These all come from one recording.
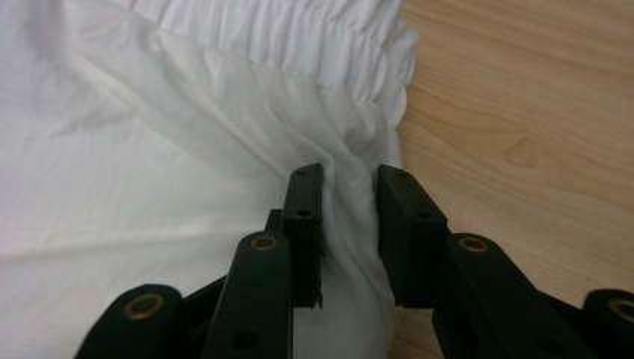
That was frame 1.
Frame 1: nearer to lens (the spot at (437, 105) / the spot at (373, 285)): the spot at (373, 285)
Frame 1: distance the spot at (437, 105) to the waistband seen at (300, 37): 62 mm
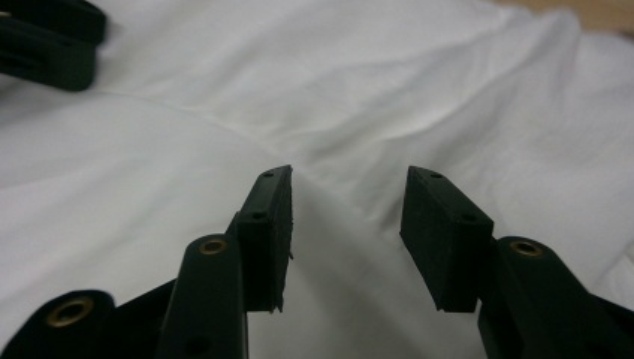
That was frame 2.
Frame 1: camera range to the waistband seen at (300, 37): 120 mm
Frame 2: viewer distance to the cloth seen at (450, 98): 194 mm
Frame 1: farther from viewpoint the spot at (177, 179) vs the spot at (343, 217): the spot at (177, 179)
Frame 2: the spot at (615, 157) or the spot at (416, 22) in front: the spot at (615, 157)
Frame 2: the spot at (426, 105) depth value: 191 mm
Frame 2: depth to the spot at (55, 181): 178 mm
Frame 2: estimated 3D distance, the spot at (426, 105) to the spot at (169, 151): 152 mm
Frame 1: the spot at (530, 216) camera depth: 116 mm
